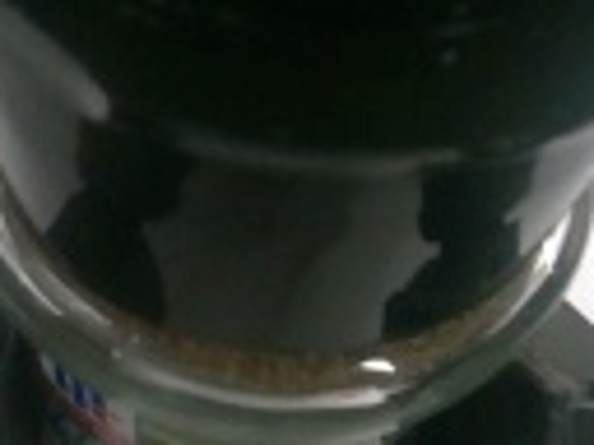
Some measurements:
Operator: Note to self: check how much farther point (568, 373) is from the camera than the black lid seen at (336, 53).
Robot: 37 millimeters
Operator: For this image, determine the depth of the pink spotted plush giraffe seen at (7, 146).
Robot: I can't spot any pink spotted plush giraffe.
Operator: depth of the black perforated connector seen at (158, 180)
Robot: I can't spot any black perforated connector.
